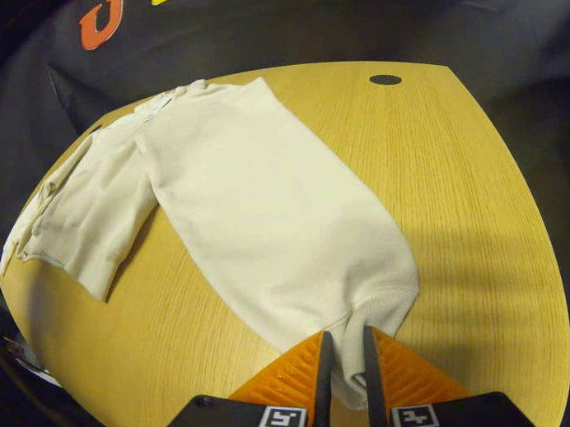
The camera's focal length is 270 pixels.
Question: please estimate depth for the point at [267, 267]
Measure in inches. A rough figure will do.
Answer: 7 in

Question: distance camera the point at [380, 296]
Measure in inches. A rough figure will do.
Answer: 6 in

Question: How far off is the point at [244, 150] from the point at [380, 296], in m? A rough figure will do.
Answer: 0.22 m

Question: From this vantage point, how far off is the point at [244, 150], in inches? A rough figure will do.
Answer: 11 in

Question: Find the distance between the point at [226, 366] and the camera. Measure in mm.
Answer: 149 mm

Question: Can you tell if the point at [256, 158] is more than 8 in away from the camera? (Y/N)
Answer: Y

